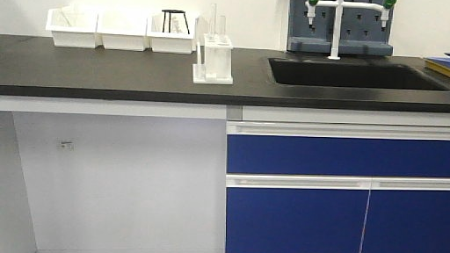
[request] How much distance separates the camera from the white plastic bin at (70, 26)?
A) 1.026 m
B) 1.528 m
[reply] B) 1.528 m
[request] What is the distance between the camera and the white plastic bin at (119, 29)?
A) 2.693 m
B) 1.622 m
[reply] B) 1.622 m
